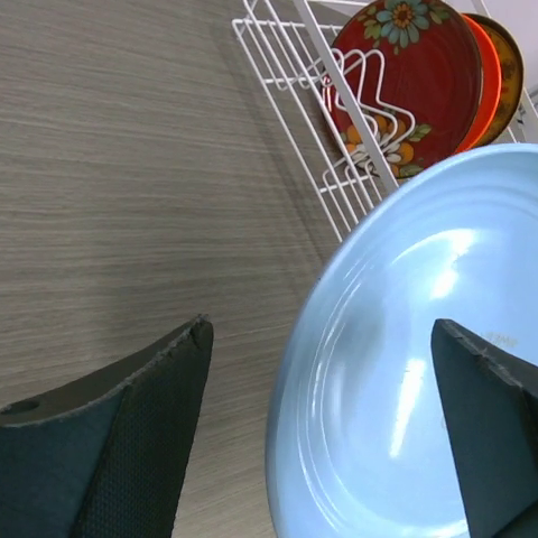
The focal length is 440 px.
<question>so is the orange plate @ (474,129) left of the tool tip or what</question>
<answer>nope</answer>
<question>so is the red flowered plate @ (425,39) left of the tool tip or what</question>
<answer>nope</answer>
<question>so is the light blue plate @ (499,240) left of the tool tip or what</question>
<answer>nope</answer>
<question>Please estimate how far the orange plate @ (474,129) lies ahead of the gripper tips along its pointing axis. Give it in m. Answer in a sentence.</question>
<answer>Looking down the gripper's axis, the fingertips are behind the orange plate @ (474,129) by 0.290 m.</answer>
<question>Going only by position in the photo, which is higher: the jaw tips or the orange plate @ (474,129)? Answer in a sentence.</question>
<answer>The orange plate @ (474,129) is higher in the photo.</answer>
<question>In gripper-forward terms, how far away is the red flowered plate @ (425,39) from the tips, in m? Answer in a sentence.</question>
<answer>The gripper's remaining advance to be level with the red flowered plate @ (425,39) is 0.320 m.</answer>
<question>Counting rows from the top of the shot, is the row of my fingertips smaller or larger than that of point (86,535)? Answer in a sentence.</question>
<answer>The row number is smaller for the fingertips.</answer>
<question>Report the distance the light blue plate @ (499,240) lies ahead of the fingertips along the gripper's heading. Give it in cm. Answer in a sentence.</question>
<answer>Moving straight along its axis, the tool tip reaches the level of the light blue plate @ (499,240) after 4.9 cm.</answer>
